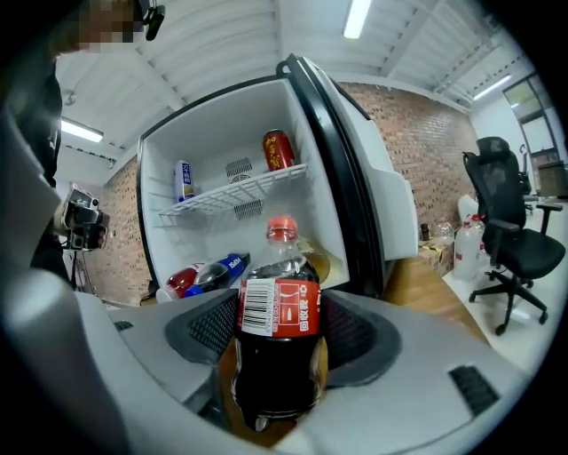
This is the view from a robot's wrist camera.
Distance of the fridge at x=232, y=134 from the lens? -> 35.1 centimeters
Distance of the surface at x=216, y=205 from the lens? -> 36.1 centimeters
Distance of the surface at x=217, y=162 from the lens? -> 43.4 centimeters
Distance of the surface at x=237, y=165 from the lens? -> 43.8 centimeters
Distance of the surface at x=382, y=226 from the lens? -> 18.9 centimeters
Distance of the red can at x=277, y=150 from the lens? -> 28.9 centimeters
